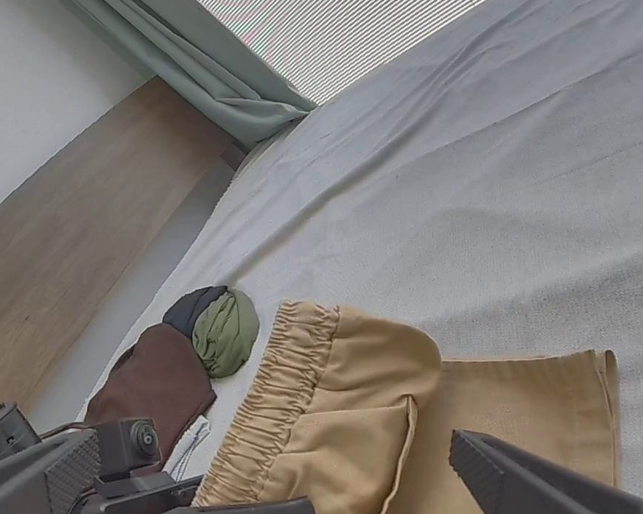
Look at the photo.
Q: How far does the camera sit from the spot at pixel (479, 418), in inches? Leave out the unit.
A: 9.0
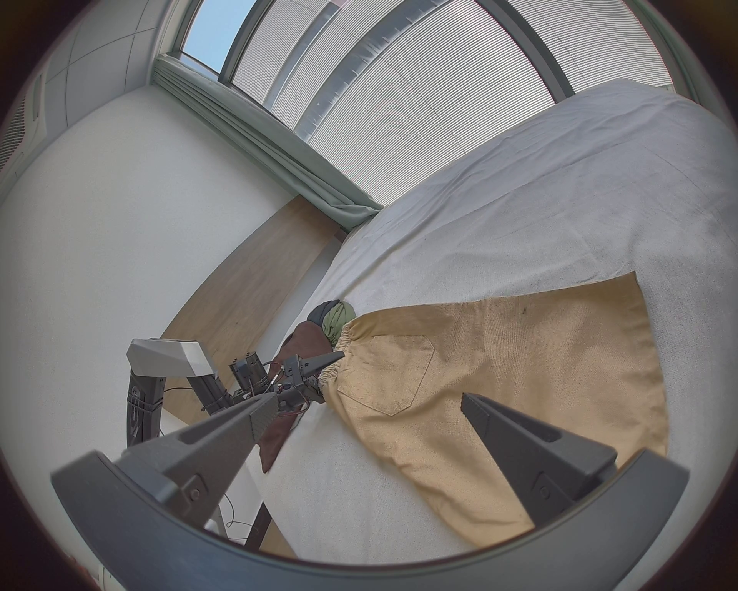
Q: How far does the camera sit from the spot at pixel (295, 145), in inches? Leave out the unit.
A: 40.1
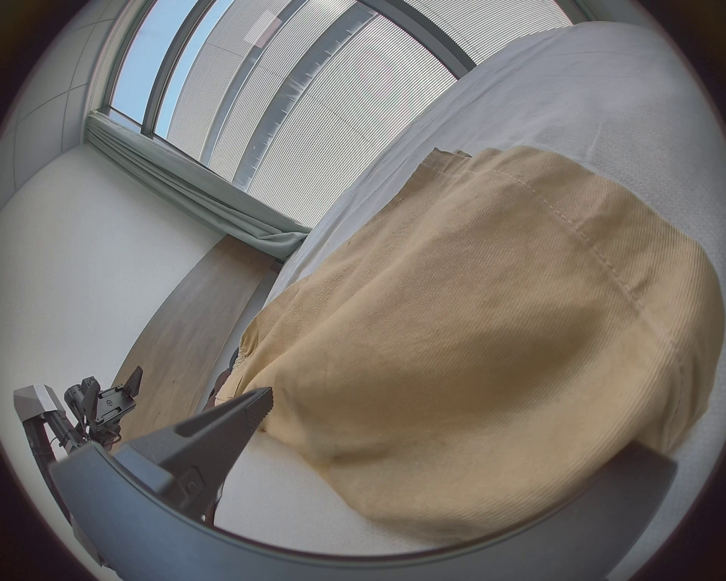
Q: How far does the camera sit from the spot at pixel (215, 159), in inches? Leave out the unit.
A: 35.7
